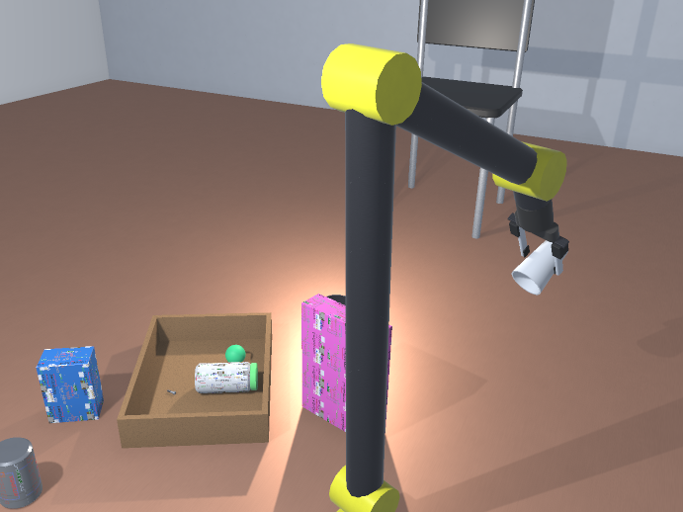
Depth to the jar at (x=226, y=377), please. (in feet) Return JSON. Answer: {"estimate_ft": 4.8}
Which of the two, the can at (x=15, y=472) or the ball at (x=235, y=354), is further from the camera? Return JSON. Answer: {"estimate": "ball"}
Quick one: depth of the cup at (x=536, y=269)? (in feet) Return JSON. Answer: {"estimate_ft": 4.1}
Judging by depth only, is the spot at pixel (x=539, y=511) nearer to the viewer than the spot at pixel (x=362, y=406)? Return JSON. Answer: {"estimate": false}
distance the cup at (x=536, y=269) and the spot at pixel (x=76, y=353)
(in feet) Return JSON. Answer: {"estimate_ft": 3.2}
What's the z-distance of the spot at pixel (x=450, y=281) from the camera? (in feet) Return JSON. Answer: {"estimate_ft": 6.6}
